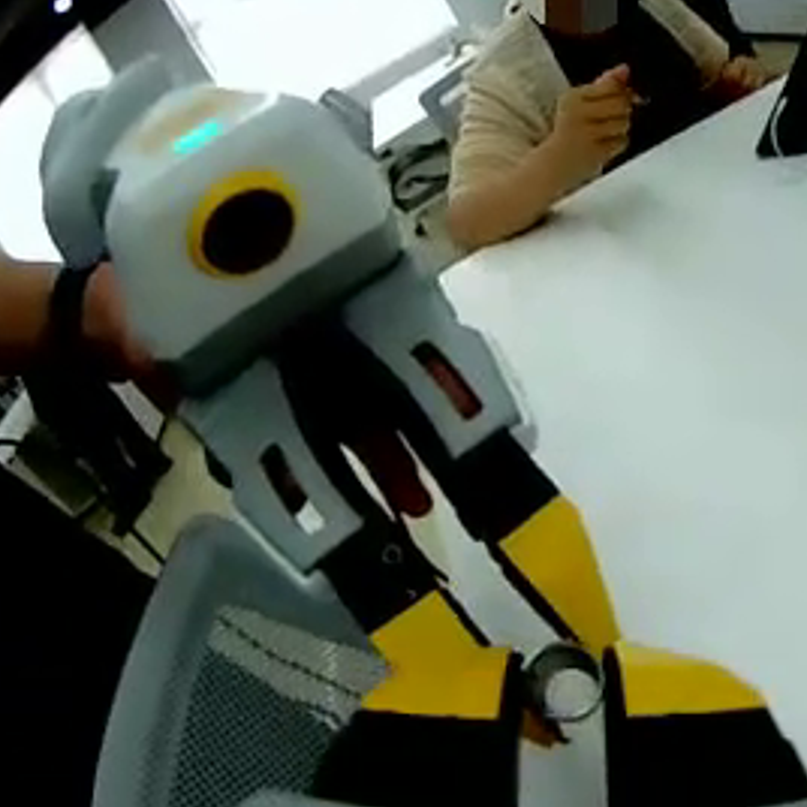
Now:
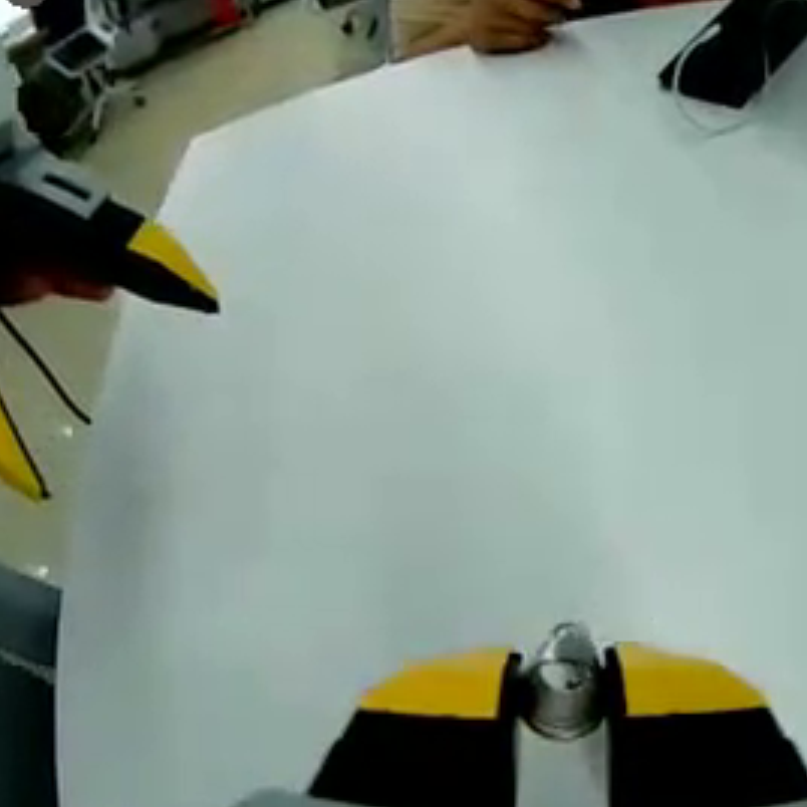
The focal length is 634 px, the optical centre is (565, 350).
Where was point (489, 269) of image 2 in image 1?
[712, 294]
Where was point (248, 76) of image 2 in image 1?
hidden
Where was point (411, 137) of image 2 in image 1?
[600, 246]
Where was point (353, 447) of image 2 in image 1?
[677, 411]
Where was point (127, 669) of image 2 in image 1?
hidden
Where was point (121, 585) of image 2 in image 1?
hidden
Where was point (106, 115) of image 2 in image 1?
hidden
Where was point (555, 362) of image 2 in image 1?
[785, 322]
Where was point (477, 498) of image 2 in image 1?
[776, 401]
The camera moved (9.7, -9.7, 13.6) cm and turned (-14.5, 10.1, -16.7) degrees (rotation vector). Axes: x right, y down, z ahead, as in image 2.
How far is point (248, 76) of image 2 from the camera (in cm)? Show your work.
Match in image 1: hidden, so can't triangulate
Depth ≈ 269.7 cm
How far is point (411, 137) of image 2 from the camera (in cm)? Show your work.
Match in image 1: (600, 246)
Lens distortion: too large to triangulate
Depth ≈ 45.1 cm
